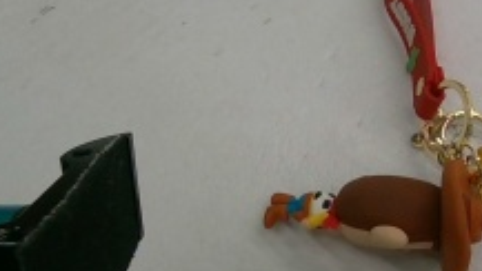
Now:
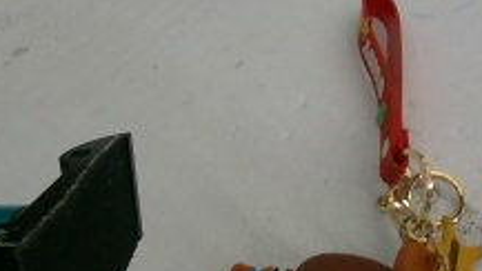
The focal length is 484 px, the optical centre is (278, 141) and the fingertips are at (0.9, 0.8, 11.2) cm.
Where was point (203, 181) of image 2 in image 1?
[237, 122]
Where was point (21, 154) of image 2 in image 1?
[51, 100]
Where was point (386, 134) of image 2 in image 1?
[420, 75]
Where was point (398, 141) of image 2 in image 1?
[434, 76]
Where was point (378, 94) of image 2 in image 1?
[408, 43]
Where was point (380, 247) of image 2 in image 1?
[420, 174]
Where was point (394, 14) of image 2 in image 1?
out of view
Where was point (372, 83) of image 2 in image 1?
[400, 35]
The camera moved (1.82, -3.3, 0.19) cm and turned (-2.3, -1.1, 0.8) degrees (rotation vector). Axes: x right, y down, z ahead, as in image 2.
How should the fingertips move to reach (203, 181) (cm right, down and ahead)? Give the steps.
Match in image 1: (237, 122)
Lens distortion: small
With the camera's turn undone = (237, 122) rotated by (2.3, 1.1, -0.8) degrees = (246, 103)
Shift in y = 103 − 181 = -78 px
Pixels from centre = 103 − 141 = -38 px
Depth = (focal length × move down − pixels from centre × move ahead) ÷ shift = (484 × (-3.3) − (-38) × 0.19) ÷ (-78) = (-1597.2 − (-7.22)) ÷ (-78) = -1589.98 ÷ (-78) = 20.4 cm
Right of the camera = (x − centre x) × depth ÷ focal length = (203 − 278) × 20.4 ÷ 484 = -3.2 cm
Down from the camera = (y − centre y) × depth ÷ focal length = (181 − 141) × 20.4 ÷ 484 = 1.7 cm
Offset = (right, down, depth) − fingertips = (-3.2, 1.7, 20.4) − (0.9, 0.8, 11.2) = (-4.1, 0.9, 9.2) cm
If I closed now, would that point be between the fingertips? no
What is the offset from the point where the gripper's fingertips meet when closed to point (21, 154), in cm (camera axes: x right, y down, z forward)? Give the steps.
Match in image 1: (51, 100)
Lens distortion: small
With the camera's turn undone = (51, 100) rotated by (2.3, 1.1, -0.8) degrees = (61, 84)
Shift in y = 84 − 154 = -70 px
Pixels from centre = 84 − 141 = -57 px
Depth = (focal length × move down − pixels from centre × move ahead) ÷ shift = (484 × (-3.3) − (-57) × 0.19) ÷ (-70) = (-1597.2 − (-10.83)) ÷ (-70) = -1586.37 ÷ (-70) = 22.7 cm
Right of the camera = (x − centre x) × depth ÷ focal length = (21 − 278) × 22.7 ÷ 484 = -12.1 cm
Down from the camera = (y − centre y) × depth ÷ focal length = (154 − 141) × 22.7 ÷ 484 = 0.6 cm
Offset = (right, down, depth) − fingertips = (-12.1, 0.6, 22.7) − (0.9, 0.8, 11.2) = (-13.0, -0.2, 11.5) cm
If I closed now, would that point be between the fingertips? no
